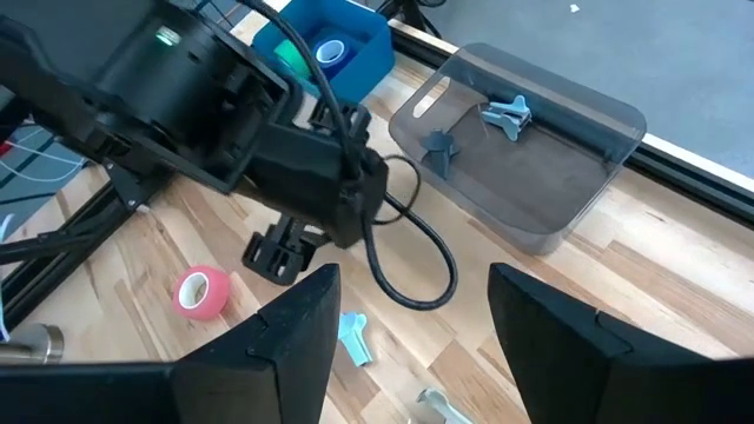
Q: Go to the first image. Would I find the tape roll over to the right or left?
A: Left
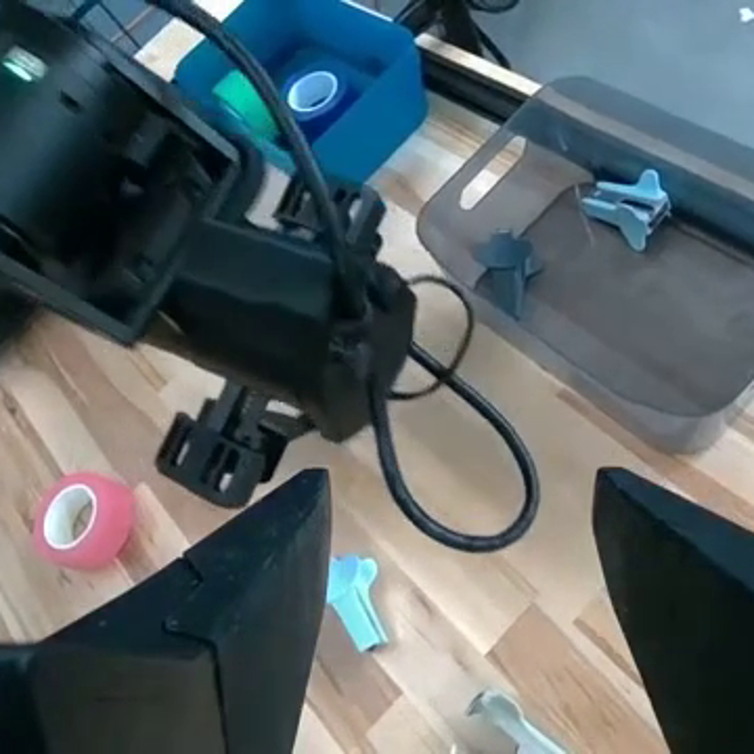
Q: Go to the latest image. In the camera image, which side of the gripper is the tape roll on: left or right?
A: Left
